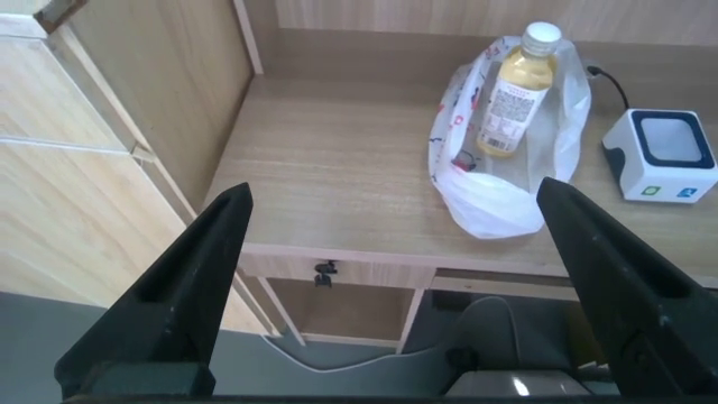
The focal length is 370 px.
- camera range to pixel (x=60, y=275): 0.810 m.
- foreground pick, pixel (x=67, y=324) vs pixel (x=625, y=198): Pixel (x=625, y=198).
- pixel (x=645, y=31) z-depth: 0.650 m.
